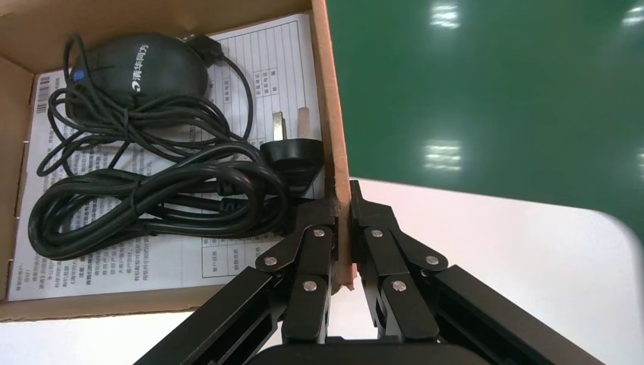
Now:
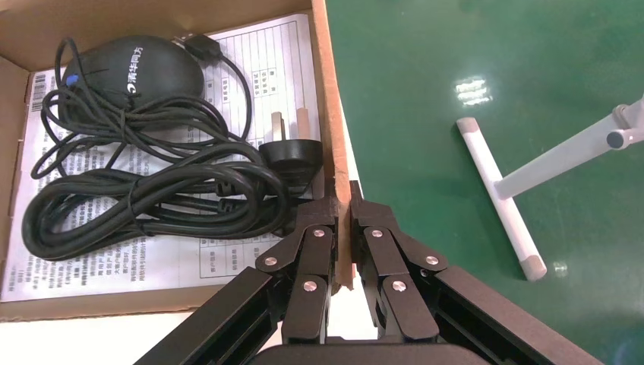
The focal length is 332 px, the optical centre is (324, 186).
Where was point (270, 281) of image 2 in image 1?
on the gripper
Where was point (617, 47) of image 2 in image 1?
out of view
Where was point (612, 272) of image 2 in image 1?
out of view
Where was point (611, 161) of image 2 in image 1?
out of view
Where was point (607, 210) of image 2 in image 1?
out of view
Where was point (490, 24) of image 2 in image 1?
out of view
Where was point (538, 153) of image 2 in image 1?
out of view
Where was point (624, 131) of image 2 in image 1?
out of view
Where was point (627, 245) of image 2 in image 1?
out of view
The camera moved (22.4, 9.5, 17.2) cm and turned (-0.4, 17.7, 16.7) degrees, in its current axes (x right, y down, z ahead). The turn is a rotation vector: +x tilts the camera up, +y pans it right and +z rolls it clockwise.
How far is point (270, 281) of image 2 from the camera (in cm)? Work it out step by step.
Same point in image 1: it moves with the camera, so can't triangulate
Depth by eye ≈ 9.5 cm
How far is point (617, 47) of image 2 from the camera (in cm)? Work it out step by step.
Same point in image 1: out of view, so can't triangulate
Depth by eye ≈ 122.4 cm
